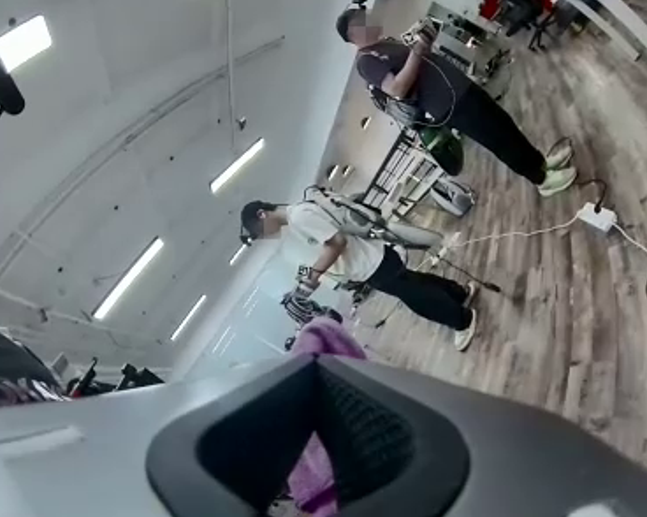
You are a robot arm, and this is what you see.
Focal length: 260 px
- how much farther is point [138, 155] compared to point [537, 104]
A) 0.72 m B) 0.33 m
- A
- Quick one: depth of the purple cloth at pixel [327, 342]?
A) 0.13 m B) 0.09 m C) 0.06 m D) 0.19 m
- D
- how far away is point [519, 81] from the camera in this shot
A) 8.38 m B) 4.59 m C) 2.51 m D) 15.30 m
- C
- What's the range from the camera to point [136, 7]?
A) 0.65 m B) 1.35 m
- B
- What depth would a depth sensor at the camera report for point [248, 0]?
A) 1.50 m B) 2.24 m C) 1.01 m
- B
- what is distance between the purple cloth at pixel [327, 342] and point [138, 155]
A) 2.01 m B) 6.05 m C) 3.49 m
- C
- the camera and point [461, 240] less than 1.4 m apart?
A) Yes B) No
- B
